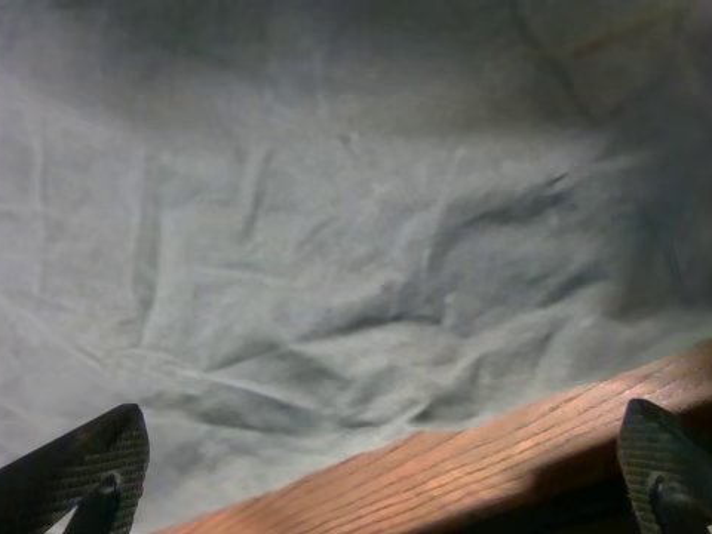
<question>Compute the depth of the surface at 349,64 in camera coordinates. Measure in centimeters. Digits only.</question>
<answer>11.7</answer>
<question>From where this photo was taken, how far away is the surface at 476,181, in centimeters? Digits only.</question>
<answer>12.3</answer>
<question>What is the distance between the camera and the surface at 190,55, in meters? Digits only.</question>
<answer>0.129</answer>
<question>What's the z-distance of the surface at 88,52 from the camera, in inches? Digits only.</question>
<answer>5.5</answer>
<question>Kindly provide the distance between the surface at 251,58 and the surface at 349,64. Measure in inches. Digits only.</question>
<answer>1.0</answer>
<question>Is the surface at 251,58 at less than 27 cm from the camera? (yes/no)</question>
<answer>yes</answer>
